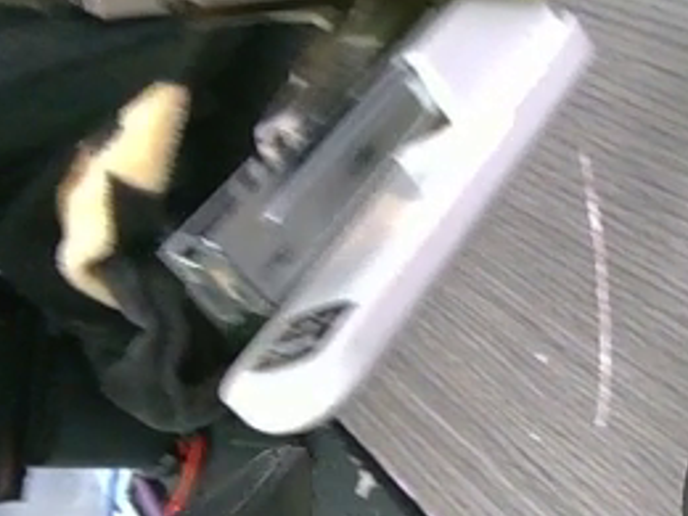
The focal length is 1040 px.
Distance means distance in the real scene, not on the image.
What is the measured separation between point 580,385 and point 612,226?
0.045 metres

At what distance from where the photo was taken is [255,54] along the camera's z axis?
462 mm

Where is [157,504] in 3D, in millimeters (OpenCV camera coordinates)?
(-84, 113, 486)

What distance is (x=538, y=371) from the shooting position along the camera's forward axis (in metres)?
0.299

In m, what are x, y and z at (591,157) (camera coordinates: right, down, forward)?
(0.071, -0.029, 0.294)

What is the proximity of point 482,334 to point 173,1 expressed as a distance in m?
0.185

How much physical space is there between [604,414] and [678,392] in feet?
0.085

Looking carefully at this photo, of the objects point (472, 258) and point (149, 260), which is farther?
point (149, 260)

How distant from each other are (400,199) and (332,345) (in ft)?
0.101

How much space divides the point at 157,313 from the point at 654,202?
0.628ft

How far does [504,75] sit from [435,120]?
0.70 inches

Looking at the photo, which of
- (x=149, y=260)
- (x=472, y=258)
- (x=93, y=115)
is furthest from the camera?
(x=149, y=260)

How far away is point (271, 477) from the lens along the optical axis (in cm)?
13.4

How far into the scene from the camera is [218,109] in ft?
1.547

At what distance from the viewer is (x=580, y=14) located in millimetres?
307

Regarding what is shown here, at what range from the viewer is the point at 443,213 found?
0.560 feet

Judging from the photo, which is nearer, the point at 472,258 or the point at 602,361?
the point at 602,361

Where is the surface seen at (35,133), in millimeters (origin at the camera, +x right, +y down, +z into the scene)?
(-44, -18, 162)

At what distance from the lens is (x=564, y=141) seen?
0.305 meters

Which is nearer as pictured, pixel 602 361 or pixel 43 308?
pixel 602 361

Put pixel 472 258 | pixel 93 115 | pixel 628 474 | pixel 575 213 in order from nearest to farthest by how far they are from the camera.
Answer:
pixel 93 115 → pixel 628 474 → pixel 575 213 → pixel 472 258

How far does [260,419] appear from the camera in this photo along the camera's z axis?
0.162 m

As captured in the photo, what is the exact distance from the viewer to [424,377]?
0.344 m
